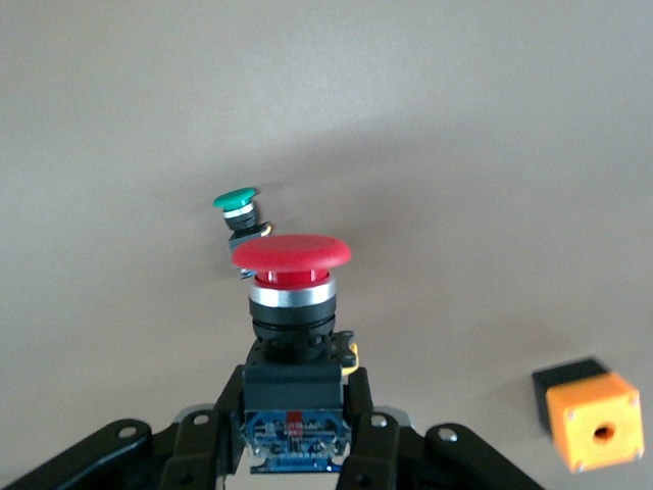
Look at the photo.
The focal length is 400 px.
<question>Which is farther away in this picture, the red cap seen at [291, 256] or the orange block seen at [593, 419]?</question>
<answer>the orange block</answer>
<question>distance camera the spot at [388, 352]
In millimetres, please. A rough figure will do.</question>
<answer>~429 millimetres</answer>
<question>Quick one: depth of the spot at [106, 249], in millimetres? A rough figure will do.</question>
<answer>~390 millimetres</answer>
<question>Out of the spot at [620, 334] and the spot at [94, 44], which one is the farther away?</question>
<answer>the spot at [620, 334]</answer>
